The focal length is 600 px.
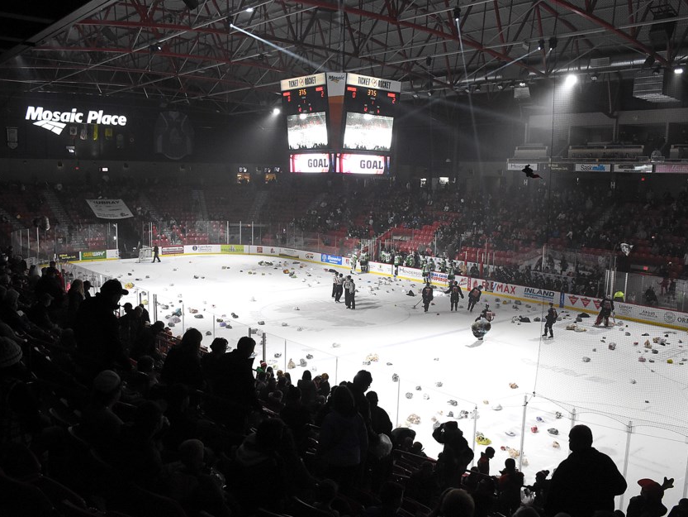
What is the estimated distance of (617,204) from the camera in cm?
2862

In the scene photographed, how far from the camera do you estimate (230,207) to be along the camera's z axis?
4262cm

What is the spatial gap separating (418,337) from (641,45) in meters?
12.1

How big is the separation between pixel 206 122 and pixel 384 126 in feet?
78.7

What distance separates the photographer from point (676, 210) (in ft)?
86.7

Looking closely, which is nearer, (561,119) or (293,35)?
(293,35)

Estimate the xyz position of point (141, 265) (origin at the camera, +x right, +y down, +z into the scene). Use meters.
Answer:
(-11.01, 0.41, 32.80)

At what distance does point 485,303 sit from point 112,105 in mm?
28033

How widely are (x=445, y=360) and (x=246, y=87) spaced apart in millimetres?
22256

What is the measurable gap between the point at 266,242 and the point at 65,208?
12260 mm

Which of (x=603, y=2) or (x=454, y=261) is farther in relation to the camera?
(x=454, y=261)

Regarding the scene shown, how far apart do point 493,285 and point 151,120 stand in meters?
26.8

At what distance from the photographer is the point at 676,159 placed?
1002 inches

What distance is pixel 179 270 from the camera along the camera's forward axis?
3118cm

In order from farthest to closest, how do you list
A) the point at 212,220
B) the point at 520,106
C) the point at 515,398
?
the point at 212,220 → the point at 520,106 → the point at 515,398

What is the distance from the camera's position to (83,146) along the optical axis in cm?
3909

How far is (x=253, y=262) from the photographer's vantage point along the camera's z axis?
35.6 m

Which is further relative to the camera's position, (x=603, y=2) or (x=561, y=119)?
(x=561, y=119)

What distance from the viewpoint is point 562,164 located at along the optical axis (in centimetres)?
2892

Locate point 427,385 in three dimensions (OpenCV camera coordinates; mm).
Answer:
(1944, 2964, 13840)

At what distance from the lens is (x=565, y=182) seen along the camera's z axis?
109 feet

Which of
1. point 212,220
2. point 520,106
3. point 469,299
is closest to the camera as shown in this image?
point 469,299

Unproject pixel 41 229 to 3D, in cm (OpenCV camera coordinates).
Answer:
(-1538, -147, 3081)
